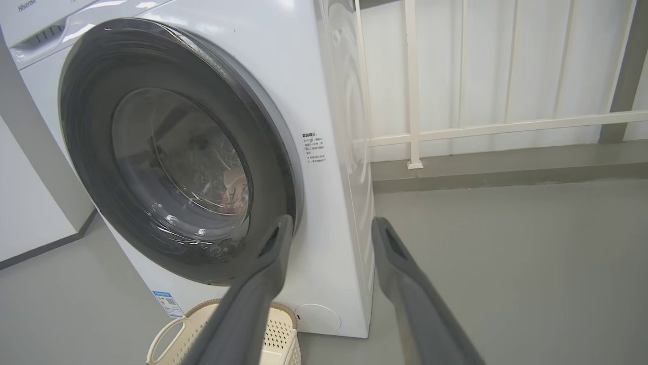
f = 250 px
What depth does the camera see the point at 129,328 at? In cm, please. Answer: I'd estimate 69.9 cm.
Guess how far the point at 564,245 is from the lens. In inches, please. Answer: Approximately 27.0 in.
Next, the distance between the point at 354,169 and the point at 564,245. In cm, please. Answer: They're about 69.5 cm apart.
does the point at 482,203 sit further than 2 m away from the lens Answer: no
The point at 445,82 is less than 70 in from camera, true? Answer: yes
